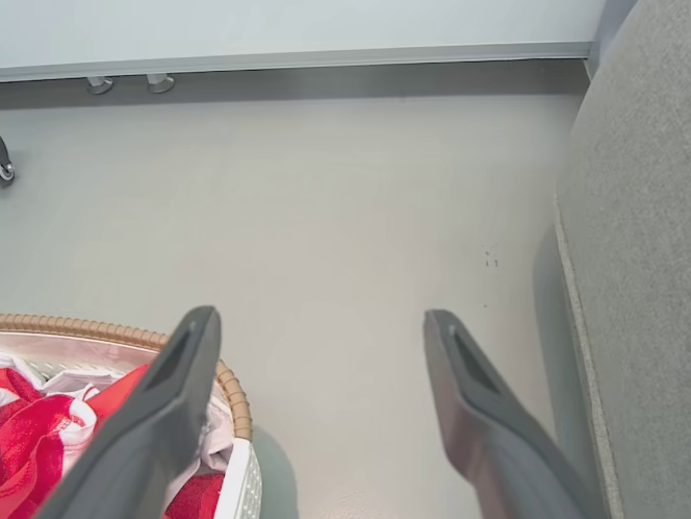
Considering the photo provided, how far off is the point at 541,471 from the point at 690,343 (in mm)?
188

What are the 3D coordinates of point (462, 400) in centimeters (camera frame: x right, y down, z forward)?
(1.9, 2.3, 8.5)

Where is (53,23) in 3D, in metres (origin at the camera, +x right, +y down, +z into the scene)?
(-0.359, -0.292, 0.604)

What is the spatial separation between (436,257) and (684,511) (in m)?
0.335

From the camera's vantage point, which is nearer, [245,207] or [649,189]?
[649,189]

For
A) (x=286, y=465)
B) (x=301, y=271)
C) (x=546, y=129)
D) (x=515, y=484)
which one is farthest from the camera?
(x=546, y=129)

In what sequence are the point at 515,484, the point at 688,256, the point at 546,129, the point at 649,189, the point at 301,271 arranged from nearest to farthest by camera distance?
the point at 515,484, the point at 688,256, the point at 649,189, the point at 301,271, the point at 546,129

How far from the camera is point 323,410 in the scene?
0.439 meters

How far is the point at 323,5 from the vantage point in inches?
22.76

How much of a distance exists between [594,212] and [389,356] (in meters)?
0.214

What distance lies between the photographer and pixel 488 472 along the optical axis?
0.077 m

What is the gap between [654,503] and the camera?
0.238 m

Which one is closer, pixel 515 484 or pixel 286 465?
pixel 515 484

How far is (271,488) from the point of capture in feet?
1.318

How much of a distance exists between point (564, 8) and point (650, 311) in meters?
0.440

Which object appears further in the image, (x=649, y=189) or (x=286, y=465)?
(x=286, y=465)

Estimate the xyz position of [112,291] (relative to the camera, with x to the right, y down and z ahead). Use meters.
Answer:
(-0.250, 0.034, 0.528)

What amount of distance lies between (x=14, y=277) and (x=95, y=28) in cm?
31.8

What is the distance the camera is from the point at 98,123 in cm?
70.1

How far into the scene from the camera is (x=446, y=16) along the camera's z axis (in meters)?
0.583

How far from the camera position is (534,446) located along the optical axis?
0.076 metres

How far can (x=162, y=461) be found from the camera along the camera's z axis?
2.98 inches

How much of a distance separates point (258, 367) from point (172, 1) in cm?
43.1
